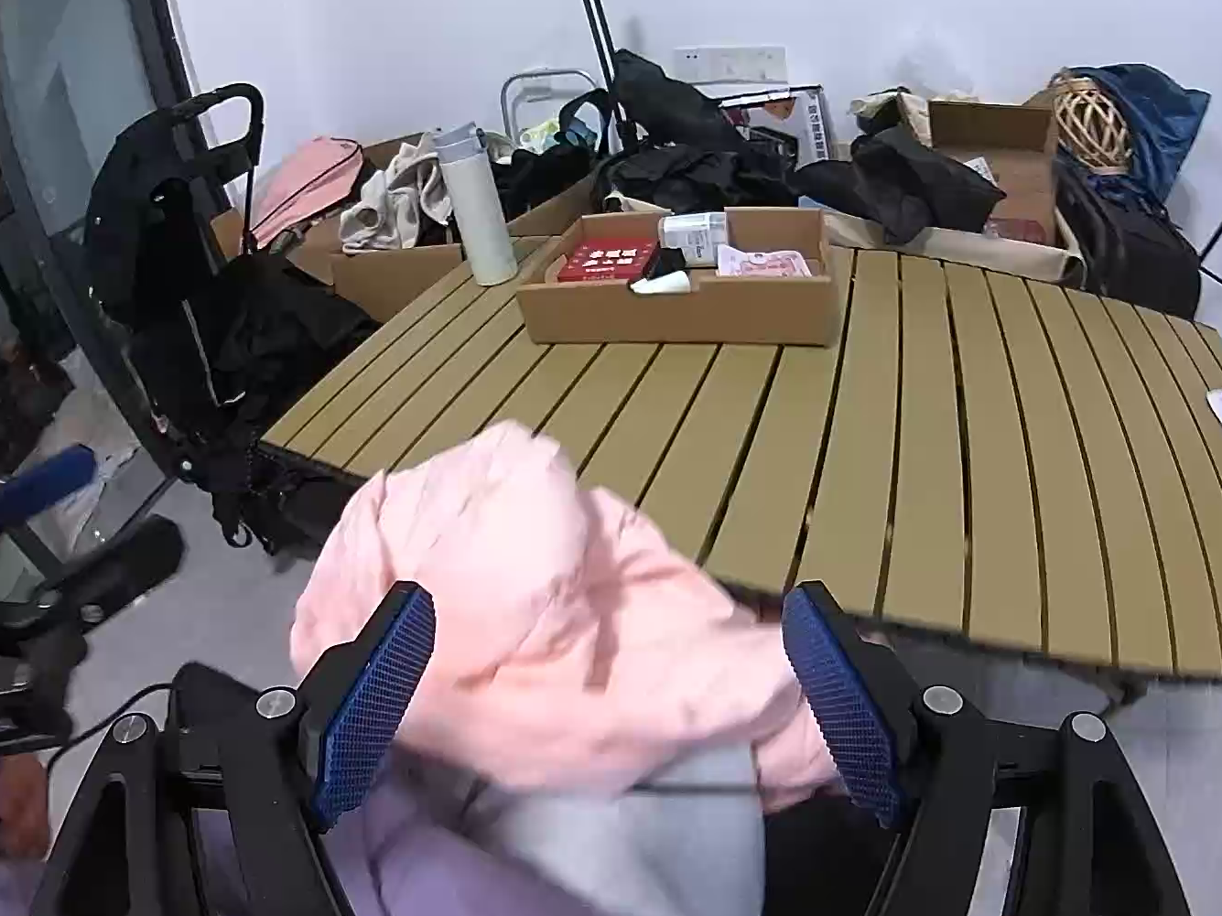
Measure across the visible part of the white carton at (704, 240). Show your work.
Real span ≈ 8.0 cm
Endpoints: (661, 244), (728, 238)
Apparent span = √((728 - 661)² + (244 - 238)²) = 67 px
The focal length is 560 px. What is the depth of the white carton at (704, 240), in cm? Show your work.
Depth = focal length × real span / apparent span = 560 × 8.0 / 67 = 66.9 cm
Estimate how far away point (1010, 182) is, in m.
0.633
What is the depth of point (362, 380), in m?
0.628
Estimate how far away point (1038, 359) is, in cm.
44.0
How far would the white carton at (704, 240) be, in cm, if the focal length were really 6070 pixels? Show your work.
Depth = focal length × real span / apparent span = 6070 × 8.0 / 67 = 724.8 cm
